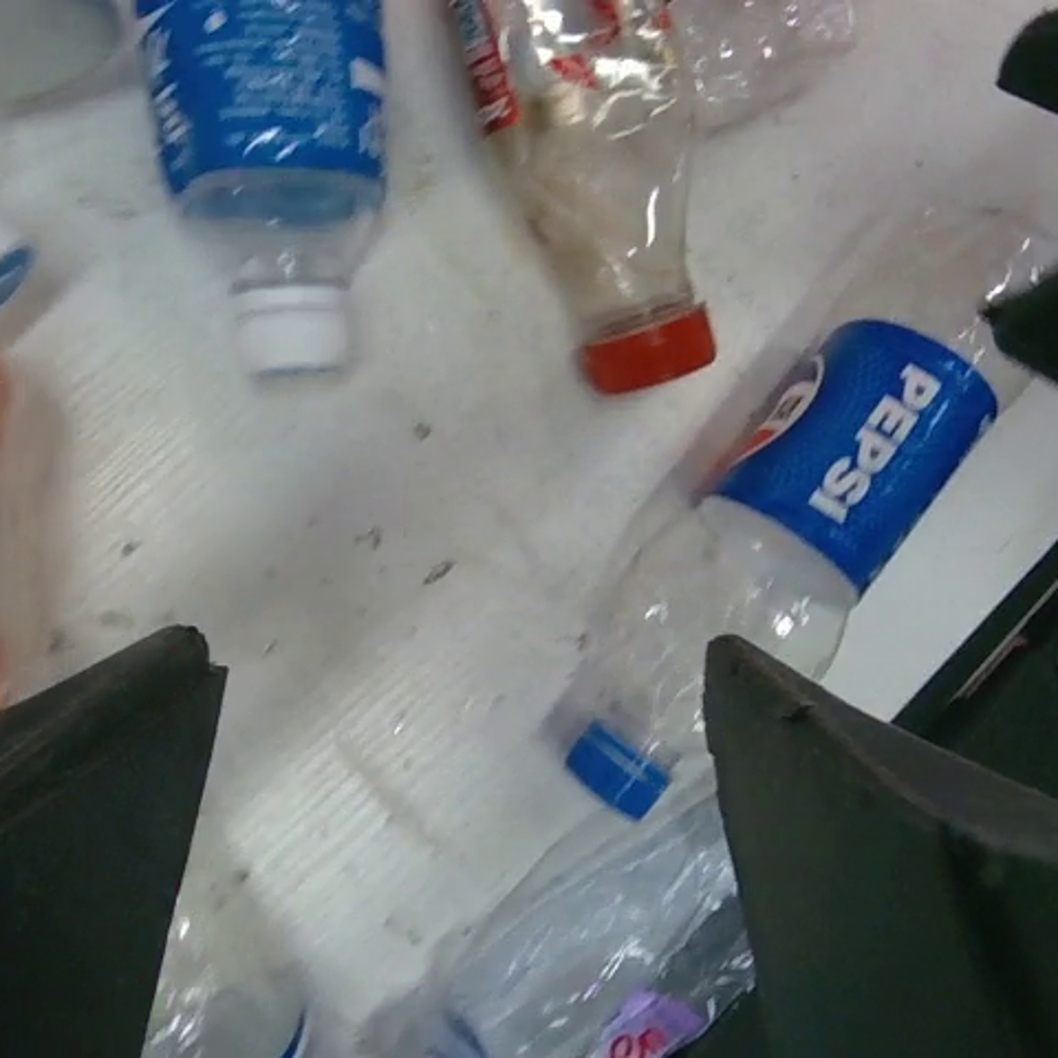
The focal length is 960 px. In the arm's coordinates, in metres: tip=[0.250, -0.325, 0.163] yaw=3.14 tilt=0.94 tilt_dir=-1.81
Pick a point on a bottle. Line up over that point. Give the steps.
Bottle: at (267, 71)
Spot straight below the gripper: (324, 603)
Offset right in the image ≈ -0.023 m
Offset up in the image ≈ 0.129 m
Image right, in the arm's axes = (cos(yaw), sin(yaw)) = (cos(3.14), sin(3.14)) = (-1.000, 0.002)
Image up, in the arm's axes = (-sin(yaw), cos(yaw)) = (-0.002, -1.000)
Move = offset right × image right + offset up × image up = -0.023 × (-1.000, 0.002) + 0.129 × (-0.002, -1.000) = (0.023, -0.129) m
New position = tip + move = (0.250, -0.325) + (0.023, -0.129) = (0.273, -0.454) m
Length of the move = √(0.023² + (-0.129)²) = 0.131 m
Already lined up (within 0.02 m)? 0.131 ≥ 0.02, so no
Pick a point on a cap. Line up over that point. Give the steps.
Cap: at (644, 358)
Spot straight below the gripper: (324, 603)
Offset right in the image ≈ 0.088 m
Offset up in the image ≈ 0.073 m
Image right, in the arm's axes = (cos(yaw), sin(yaw)) = (cos(3.14), sin(3.14)) = (-1.000, 0.002)
Image up, in the arm's axes = (-sin(yaw), cos(yaw)) = (-0.002, -1.000)
Move = offset right × image right + offset up × image up = 0.088 × (-1.000, 0.002) + 0.073 × (-0.002, -1.000) = (-0.088, -0.073) m
New position = tip + move = (0.250, -0.325) + (-0.088, -0.073) = (0.162, -0.398) m
Length of the move = √((-0.088)² + (-0.073)²) = 0.114 m
Already lined up (within 0.02 m)? 0.114 ≥ 0.02, so no
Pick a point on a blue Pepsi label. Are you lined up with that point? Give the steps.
Blue Pepsi label: at (884, 408)
Spot straight below the gripper: (324, 603)
Offset right in the image ≈ 0.159 m
Offset up in the image ≈ 0.059 m
Image right, in the arm's axes = (cos(yaw), sin(yaw)) = (cos(3.14), sin(3.14)) = (-1.000, 0.002)
Image up, in the arm's axes = (-sin(yaw), cos(yaw)) = (-0.002, -1.000)
Move = offset right × image right + offset up × image up = 0.159 × (-1.000, 0.002) + 0.059 × (-0.002, -1.000) = (-0.159, -0.059) m
New position = tip + move = (0.250, -0.325) + (-0.159, -0.059) = (0.091, -0.384) m
Length of the move = √((-0.159)² + (-0.059)²) = 0.170 m
Lined up (within 0.02 m)? 0.170 ≥ 0.02, so no
